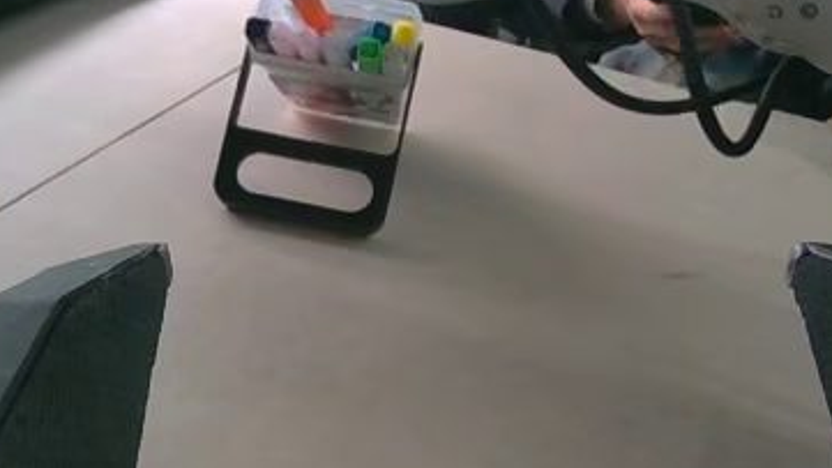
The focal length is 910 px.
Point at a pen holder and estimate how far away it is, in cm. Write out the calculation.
Position in the image: (326, 93)
Edges: (232, 107), (401, 145)
Size in pixels = sqrt((401 - 232)**2 + (145 - 107)**2) = 173 px
Actual size ~ 8.0 cm
Depth = focal length * actual size / size in pixels = 910 * 8.0 / 173 = 42.1 cm
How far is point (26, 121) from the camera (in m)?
0.426
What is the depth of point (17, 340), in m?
0.070
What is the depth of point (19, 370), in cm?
6.6
